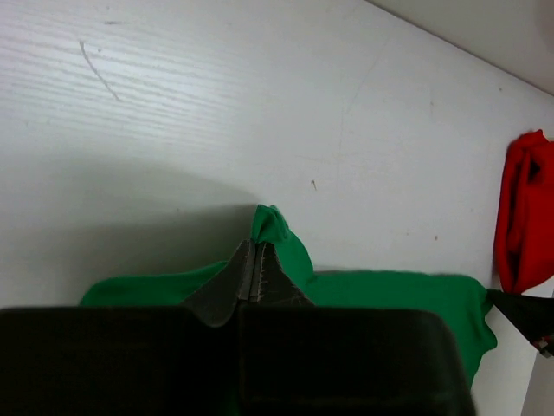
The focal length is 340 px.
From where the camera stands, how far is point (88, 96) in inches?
8.42

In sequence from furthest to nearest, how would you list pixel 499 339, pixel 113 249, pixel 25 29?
1. pixel 499 339
2. pixel 113 249
3. pixel 25 29

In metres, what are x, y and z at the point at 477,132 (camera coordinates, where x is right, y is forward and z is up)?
(0.254, 0.413, 0.097)

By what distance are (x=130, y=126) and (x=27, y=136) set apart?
0.195ft

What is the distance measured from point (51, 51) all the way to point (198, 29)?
0.09 m

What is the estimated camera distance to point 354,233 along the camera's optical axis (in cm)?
34.8

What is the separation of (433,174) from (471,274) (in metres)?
0.18

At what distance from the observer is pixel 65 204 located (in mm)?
220

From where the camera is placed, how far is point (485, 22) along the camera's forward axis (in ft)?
1.05

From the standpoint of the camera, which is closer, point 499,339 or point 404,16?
point 404,16

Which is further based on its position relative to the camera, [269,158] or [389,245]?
[389,245]

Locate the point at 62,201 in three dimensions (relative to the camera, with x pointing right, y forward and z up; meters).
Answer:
(-0.135, 0.219, 0.006)

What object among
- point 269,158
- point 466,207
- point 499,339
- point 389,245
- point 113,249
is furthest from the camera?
point 499,339

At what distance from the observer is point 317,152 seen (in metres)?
0.31

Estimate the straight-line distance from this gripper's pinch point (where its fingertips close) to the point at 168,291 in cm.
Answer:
12.0

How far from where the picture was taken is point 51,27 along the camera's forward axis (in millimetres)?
198

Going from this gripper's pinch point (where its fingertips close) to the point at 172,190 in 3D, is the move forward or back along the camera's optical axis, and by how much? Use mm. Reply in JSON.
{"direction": "forward", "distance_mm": 102}

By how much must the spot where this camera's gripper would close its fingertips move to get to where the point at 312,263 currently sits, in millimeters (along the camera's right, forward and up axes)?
(46, 180, -33)

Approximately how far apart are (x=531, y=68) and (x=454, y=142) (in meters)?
0.14

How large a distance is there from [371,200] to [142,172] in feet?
0.74

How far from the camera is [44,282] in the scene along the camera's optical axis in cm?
22.3

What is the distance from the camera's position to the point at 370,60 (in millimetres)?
314

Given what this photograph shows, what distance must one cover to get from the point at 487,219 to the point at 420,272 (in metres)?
0.14

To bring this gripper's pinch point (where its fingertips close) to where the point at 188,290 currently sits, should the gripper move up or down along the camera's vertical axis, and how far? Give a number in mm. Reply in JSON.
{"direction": "down", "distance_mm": 40}

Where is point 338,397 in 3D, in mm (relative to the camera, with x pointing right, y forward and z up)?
(6, 29, -16)

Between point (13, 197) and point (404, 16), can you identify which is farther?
point (404, 16)

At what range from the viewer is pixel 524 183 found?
17.85 inches
